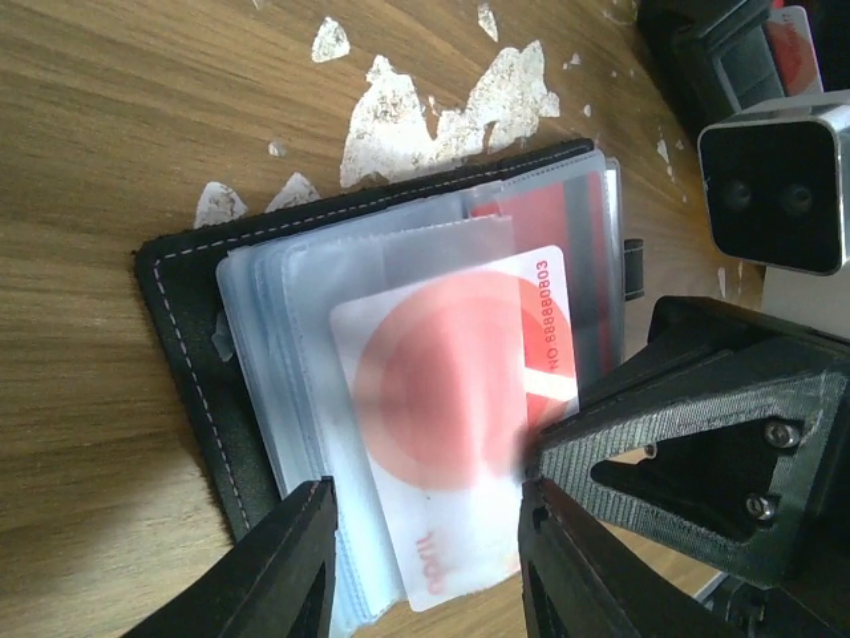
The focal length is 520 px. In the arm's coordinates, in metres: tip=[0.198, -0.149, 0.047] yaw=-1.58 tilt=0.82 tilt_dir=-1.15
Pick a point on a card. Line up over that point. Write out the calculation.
Card: pixel (458, 359)
Spot straight below the gripper: (347, 472)
Error right in the picture ≈ 0.018 m
Error up in the picture ≈ 0.024 m
Picture right, in the arm's axes = (cos(yaw), sin(yaw)) = (cos(-1.58), sin(-1.58)) = (-0.009, -1.000)
Picture up, in the arm's axes = (-sin(yaw), cos(yaw)) = (1.000, -0.009)
Move = error right × picture right + error up × picture up = 0.018 × (-0.009, -1.000) + 0.024 × (1.000, -0.009) = (0.024, -0.018) m
Goal = tip + move = (0.198, -0.149) + (0.024, -0.018) = (0.222, -0.167) m
Distance to move = √(0.024² + (-0.018)²) = 0.030 m
Lined up before the move (within 0.02 m)? 0.030 ≥ 0.02, so no
